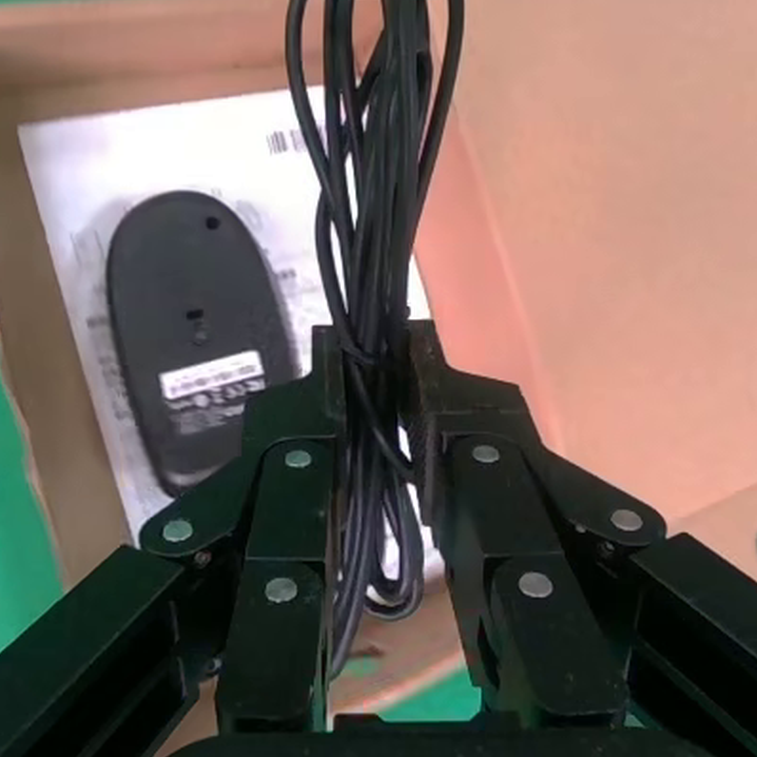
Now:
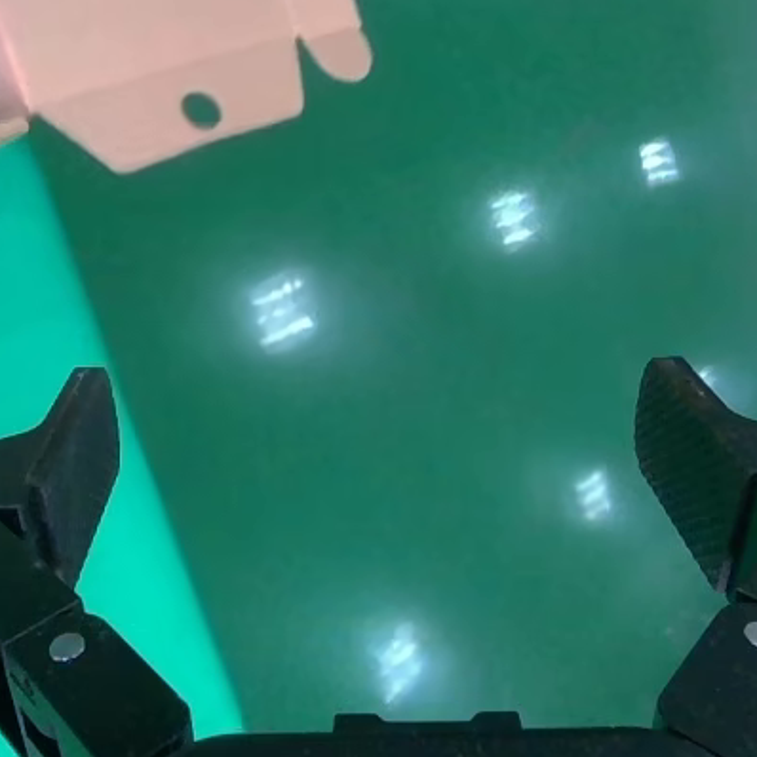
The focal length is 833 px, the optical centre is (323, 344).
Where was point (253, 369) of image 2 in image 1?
out of view
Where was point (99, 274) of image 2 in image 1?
hidden
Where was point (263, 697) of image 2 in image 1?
out of view
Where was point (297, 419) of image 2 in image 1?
out of view
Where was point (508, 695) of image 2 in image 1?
out of view
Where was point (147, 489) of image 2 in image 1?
out of view
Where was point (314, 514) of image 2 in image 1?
out of view
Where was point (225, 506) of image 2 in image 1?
out of view
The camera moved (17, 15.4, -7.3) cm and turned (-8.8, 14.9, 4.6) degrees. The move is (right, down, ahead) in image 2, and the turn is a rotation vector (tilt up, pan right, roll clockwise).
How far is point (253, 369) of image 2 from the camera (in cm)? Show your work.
Same point in image 1: out of view, so can't triangulate
Depth: about 53.6 cm
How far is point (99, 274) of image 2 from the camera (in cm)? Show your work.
Same point in image 1: hidden, so can't triangulate
Depth: about 48.2 cm
